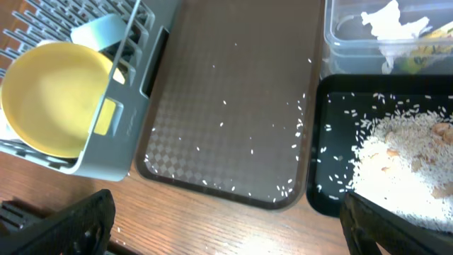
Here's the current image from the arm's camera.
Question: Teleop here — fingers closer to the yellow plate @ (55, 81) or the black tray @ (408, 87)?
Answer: The black tray

